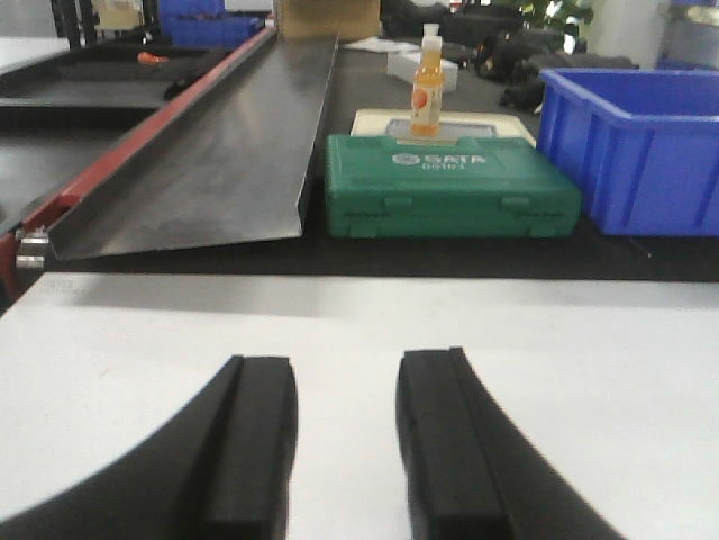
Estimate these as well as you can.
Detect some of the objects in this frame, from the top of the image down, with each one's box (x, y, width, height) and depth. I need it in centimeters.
- orange juice bottle: [410, 25, 35, 111], 112.5 cm
- blue plastic bin: [538, 70, 181, 166], 70.4 cm
- white box: [351, 109, 185, 37], 125.0 cm
- green tool case: [326, 135, 255, 102], 72.9 cm

